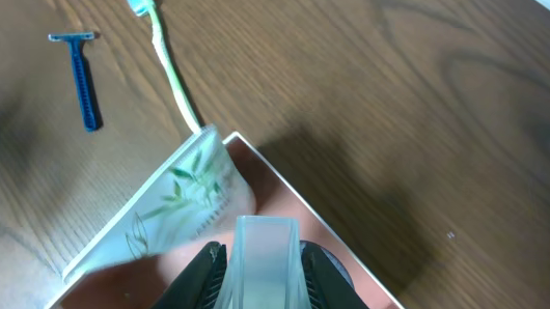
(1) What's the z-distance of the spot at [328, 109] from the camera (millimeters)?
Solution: Roughly 335 millimeters.
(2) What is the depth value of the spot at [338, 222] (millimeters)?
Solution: Approximately 319 millimeters.
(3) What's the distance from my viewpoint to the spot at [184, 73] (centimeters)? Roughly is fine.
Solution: Maybe 35 centimeters.
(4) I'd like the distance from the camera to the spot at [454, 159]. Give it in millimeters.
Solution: Maybe 322 millimeters.
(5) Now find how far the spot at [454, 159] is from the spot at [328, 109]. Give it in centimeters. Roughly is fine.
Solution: It comes to 13 centimeters.
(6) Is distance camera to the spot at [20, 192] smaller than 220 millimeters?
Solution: Nope.
